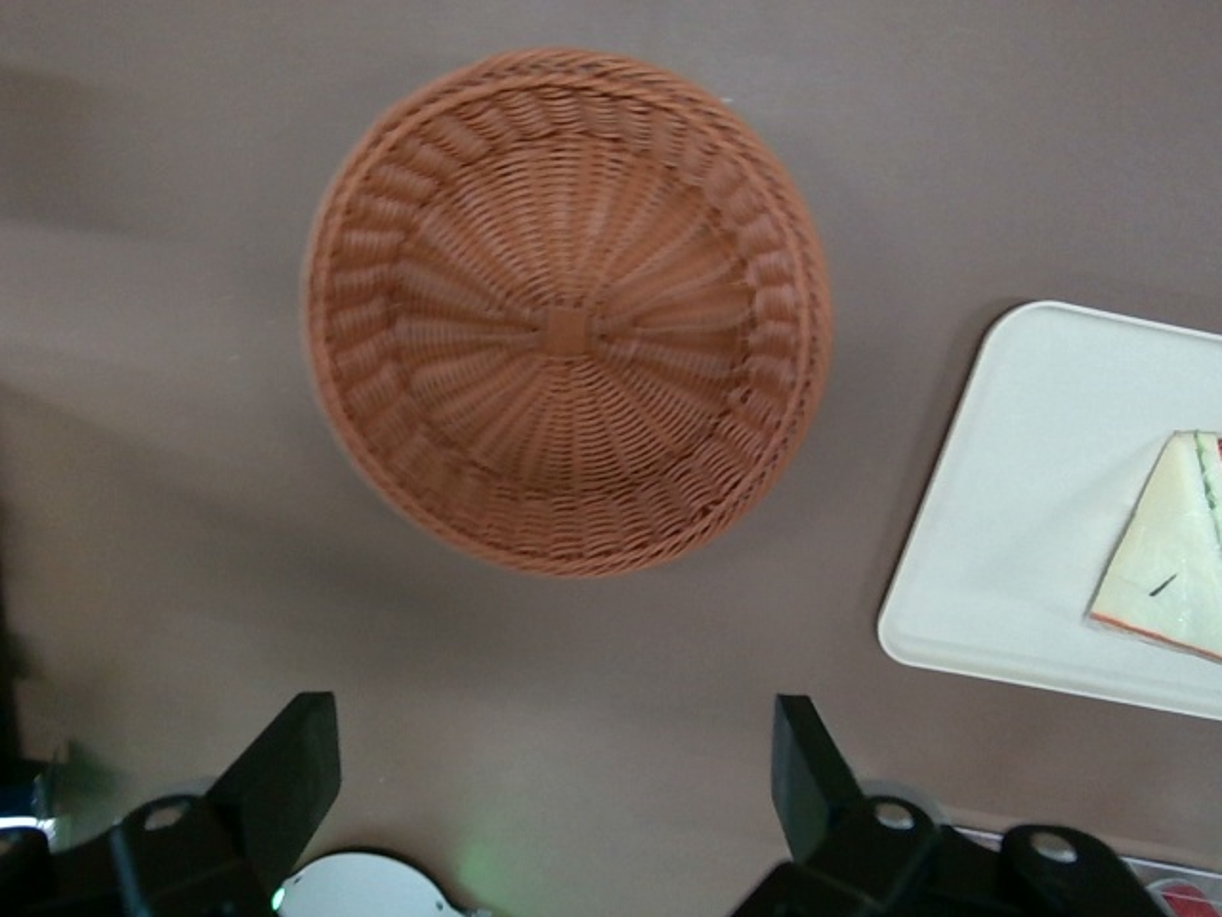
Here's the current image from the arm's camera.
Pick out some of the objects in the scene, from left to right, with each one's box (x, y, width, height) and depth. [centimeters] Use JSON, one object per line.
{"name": "brown wicker basket", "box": [307, 50, 525, 525], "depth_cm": 44.4}
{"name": "white rectangular tray", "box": [878, 302, 344, 416], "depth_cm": 47.1}

